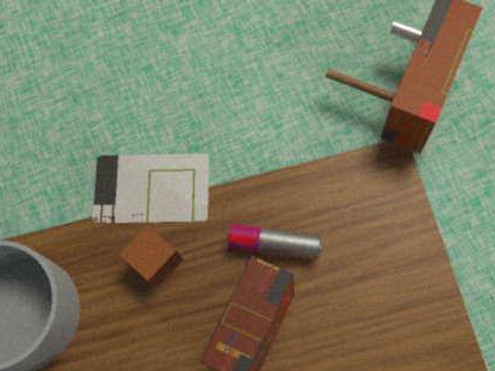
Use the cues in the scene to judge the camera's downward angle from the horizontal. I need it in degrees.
70 degrees
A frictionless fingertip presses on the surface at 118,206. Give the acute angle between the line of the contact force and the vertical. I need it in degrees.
0 degrees
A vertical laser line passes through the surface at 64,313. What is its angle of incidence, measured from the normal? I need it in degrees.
90 degrees
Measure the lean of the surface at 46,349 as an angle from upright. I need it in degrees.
0 degrees
